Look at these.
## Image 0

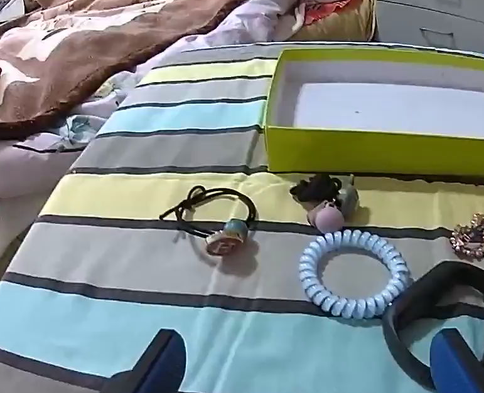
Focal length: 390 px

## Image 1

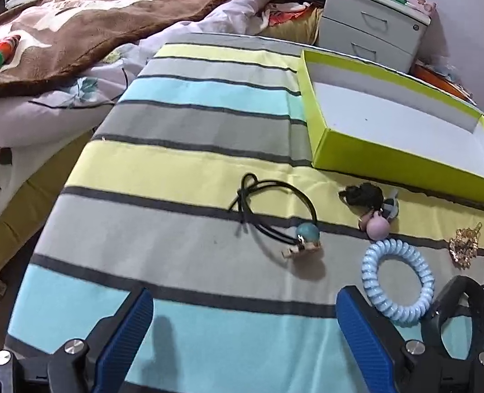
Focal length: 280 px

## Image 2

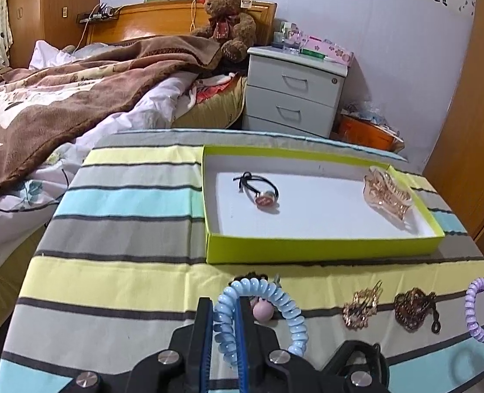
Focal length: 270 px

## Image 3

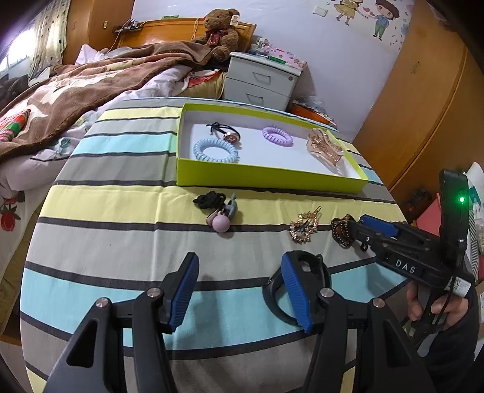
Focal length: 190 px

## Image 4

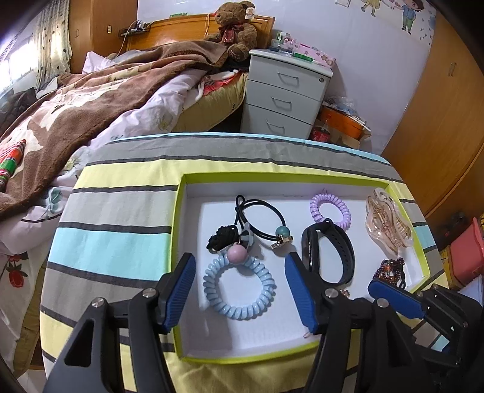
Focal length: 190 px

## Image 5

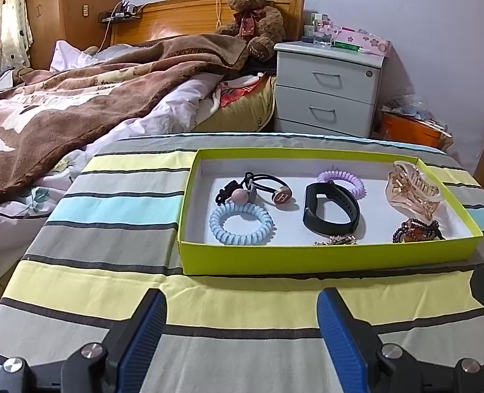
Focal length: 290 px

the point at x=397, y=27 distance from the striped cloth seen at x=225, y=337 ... 58.6 inches
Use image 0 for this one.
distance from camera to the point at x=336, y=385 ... 5.6 inches
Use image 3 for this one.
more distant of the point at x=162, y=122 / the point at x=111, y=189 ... the point at x=162, y=122
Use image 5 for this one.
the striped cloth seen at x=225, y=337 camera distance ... 6.7 inches
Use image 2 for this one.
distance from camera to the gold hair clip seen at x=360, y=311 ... 7.5 inches
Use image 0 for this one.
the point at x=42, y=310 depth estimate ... 7.6 inches
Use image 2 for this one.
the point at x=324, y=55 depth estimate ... 43.1 inches
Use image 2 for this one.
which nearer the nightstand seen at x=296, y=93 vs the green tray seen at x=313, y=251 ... the green tray
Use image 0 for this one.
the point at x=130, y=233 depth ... 9.0 inches
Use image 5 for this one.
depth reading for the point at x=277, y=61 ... 43.0 inches
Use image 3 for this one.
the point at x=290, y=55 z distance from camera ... 35.4 inches
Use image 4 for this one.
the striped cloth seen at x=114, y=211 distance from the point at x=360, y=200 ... 11.8 inches
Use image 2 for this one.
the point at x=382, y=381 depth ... 5.2 inches
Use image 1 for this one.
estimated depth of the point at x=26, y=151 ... 13.2 inches
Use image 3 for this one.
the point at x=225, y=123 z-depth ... 11.1 inches
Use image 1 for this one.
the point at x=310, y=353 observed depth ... 4.5 inches
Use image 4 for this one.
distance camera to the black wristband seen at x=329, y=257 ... 6.4 inches
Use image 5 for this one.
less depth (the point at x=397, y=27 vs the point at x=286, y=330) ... the point at x=286, y=330
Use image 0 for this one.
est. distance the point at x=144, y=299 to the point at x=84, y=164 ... 6.2 inches
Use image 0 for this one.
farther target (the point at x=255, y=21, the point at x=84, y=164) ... the point at x=255, y=21
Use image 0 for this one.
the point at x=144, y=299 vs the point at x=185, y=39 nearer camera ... the point at x=144, y=299
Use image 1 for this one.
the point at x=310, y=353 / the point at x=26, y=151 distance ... 18.0 inches
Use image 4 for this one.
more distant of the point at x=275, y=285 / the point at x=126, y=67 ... the point at x=126, y=67
